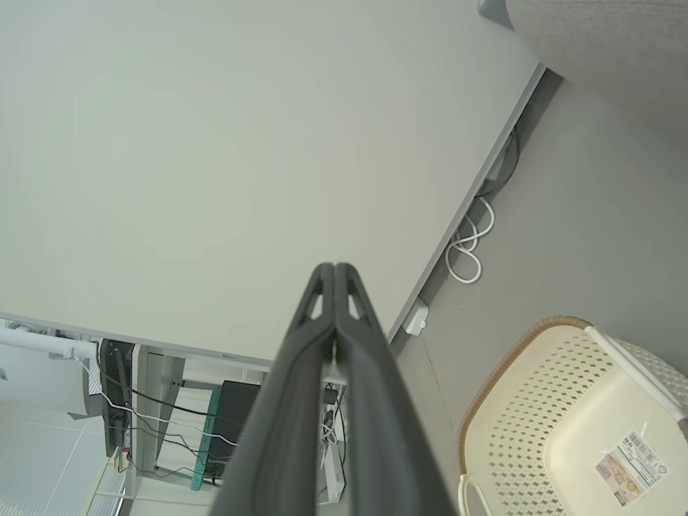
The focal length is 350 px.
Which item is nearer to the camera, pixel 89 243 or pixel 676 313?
pixel 676 313

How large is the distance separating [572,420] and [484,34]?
65.1 cm

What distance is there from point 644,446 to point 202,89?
2.743 feet

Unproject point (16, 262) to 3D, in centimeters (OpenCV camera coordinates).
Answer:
(-74.1, 1.1, 74.9)

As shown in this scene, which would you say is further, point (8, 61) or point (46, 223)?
point (46, 223)

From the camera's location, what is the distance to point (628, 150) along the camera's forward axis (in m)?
0.53

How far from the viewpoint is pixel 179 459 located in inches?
69.47

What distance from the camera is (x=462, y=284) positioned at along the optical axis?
85.2cm

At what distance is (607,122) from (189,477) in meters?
2.16

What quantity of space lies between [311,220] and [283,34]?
1.165 ft

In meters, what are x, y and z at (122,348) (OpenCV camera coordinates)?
(-0.696, 0.286, 1.072)

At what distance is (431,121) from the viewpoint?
68.4 centimetres

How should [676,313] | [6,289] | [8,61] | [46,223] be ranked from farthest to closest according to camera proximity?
1. [6,289]
2. [46,223]
3. [8,61]
4. [676,313]

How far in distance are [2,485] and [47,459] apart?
0.30 m

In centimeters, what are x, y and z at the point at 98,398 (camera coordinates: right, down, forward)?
(-89.3, 51.0, 122.5)

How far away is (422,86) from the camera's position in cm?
64.6

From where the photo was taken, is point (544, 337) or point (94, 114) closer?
point (544, 337)

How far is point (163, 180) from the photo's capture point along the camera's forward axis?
2.255ft

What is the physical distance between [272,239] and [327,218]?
0.439 ft

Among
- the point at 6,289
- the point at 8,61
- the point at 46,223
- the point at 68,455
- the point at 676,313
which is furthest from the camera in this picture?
the point at 68,455

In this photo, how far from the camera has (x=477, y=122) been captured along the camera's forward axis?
0.69m

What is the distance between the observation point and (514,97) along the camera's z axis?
0.68 meters

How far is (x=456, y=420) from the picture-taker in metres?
0.76
